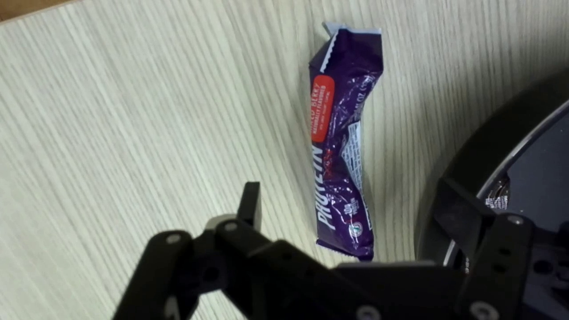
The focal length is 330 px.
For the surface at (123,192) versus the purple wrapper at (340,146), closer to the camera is the purple wrapper at (340,146).
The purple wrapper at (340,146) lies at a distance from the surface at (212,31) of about 10 cm.
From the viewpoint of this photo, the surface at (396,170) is 22 cm away.
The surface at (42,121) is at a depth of 20 cm.
